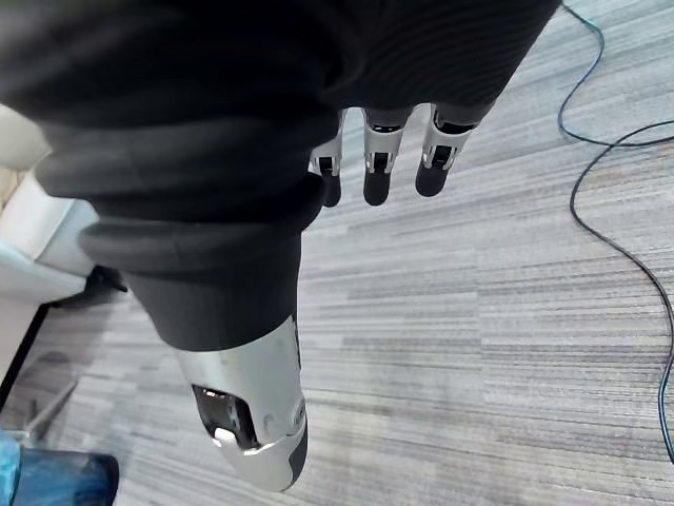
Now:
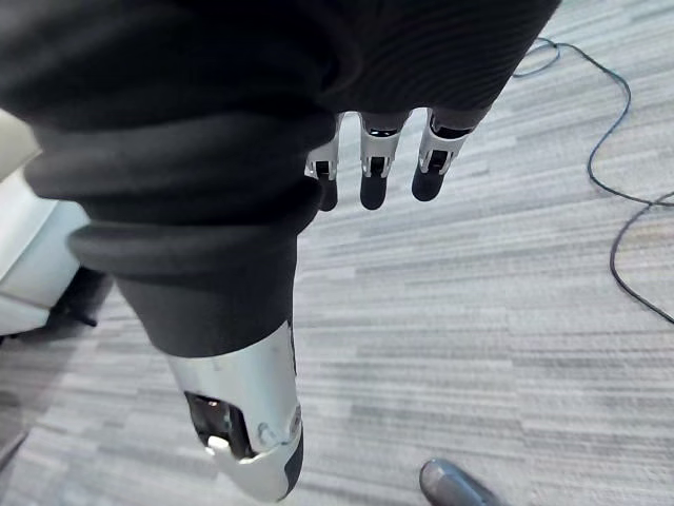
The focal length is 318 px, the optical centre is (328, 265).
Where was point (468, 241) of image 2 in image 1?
[447, 193]
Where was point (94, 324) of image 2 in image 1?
[125, 289]
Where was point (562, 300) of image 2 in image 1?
[525, 238]
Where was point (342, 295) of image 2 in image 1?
[337, 248]
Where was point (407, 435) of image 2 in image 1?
[387, 357]
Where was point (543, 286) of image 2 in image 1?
[510, 227]
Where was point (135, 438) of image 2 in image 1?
[168, 377]
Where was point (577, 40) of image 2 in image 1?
out of view
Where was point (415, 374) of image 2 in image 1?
[396, 309]
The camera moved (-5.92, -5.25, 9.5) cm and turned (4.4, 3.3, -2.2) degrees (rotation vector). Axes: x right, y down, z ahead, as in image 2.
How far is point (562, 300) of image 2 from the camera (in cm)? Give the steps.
In image 1: (525, 238)
Lens distortion: small
Without the rotation = (525, 238) rotated by (-4.4, -3.3, 2.2) degrees = (500, 270)
Shift in x = 500 - 562 = -62 px
Pixels from centre = 500 - 328 = 172 px
Depth = (focal length * move right - pixels from centre * move ahead) / shift = (318 * (-5.92) - 172 * 9.5) / (-62) = (-1882.56 - 1634) / (-62) = -3516.56 / (-62) = 56.7 cm
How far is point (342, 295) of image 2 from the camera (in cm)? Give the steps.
In image 1: (337, 248)
Lens distortion: small
Without the rotation = (337, 248) rotated by (-4.4, -3.3, 2.2) degrees = (319, 272)
Shift in x = 319 - 342 = -23 px
Pixels from centre = 319 - 328 = -9 px
Depth = (focal length * move right - pixels from centre * move ahead) / shift = (318 * (-5.92) - (-9) * 9.5) / (-23) = (-1882.56 - (-85.5)) / (-23) = -1797.06 / (-23) = 78.1 cm
